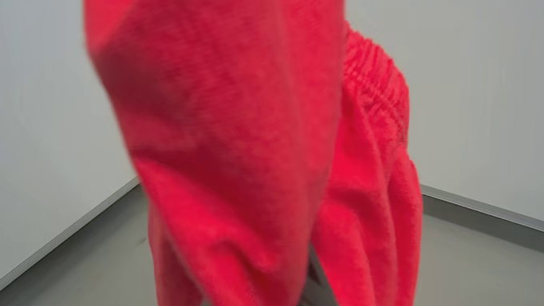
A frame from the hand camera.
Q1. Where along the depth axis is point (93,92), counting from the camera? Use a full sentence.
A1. Seen from the camera, point (93,92) lies at a depth of 614 mm.

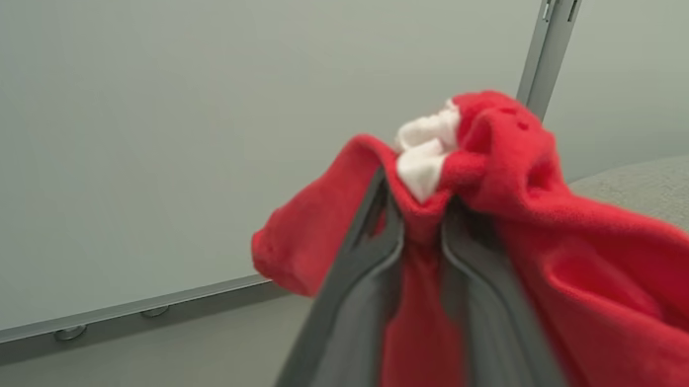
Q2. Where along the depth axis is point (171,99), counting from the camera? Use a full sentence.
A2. Seen from the camera, point (171,99) lies at a depth of 545 mm.

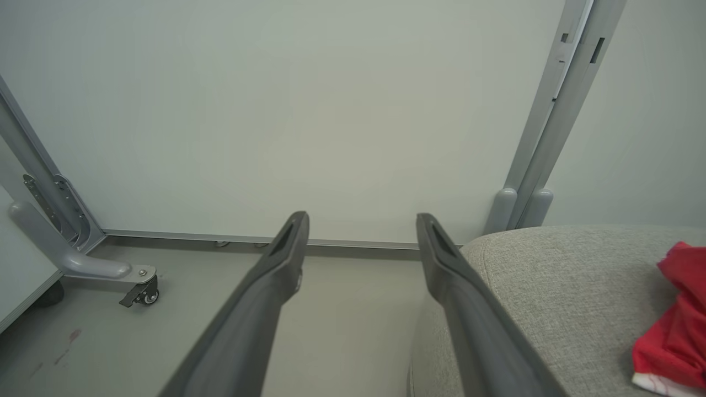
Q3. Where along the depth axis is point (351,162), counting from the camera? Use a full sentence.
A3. Seen from the camera, point (351,162) lies at a depth of 514 mm.

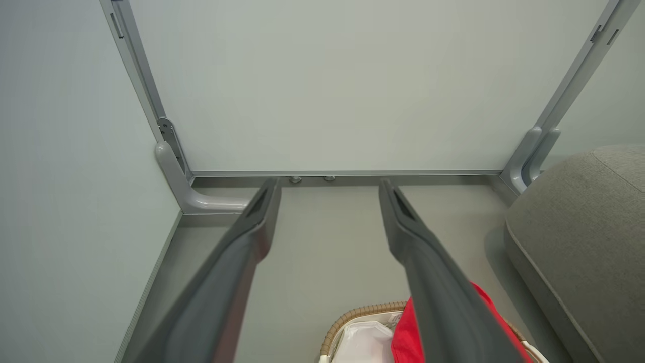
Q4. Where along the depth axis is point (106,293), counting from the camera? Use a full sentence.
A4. Seen from the camera, point (106,293) lies at a depth of 323 mm.

